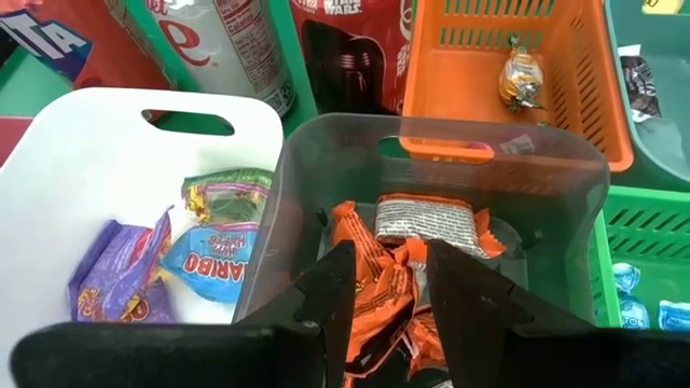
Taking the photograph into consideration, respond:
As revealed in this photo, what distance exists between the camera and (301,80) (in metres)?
0.29

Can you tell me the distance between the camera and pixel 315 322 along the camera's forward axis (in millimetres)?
59

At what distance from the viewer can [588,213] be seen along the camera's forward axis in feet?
0.49

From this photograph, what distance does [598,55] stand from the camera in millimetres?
201

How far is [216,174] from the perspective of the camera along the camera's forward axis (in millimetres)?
224

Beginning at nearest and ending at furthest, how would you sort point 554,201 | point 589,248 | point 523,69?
point 589,248 → point 554,201 → point 523,69

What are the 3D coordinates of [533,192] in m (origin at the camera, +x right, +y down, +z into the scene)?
(0.096, -0.003, 0.181)

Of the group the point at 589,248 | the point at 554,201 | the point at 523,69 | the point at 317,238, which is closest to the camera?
the point at 589,248

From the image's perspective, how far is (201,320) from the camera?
7.75 inches

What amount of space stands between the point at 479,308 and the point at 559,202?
130 mm

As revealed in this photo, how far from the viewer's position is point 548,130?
0.15 meters

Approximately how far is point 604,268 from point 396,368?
0.10 meters

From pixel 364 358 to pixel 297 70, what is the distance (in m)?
0.23

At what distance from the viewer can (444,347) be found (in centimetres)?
9.0

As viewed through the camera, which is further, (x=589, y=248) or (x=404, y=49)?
(x=404, y=49)

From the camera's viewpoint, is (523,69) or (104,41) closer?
(104,41)

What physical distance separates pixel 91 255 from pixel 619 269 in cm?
30.5

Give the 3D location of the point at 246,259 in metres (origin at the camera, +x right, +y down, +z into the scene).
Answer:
(-0.057, 0.035, 0.197)

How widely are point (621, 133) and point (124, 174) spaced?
28.5 centimetres

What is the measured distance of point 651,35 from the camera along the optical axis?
0.24 metres

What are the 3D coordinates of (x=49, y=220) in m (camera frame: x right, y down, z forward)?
(-0.164, 0.013, 0.189)

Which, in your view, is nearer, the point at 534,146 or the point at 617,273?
the point at 534,146

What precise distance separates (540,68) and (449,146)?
154 millimetres
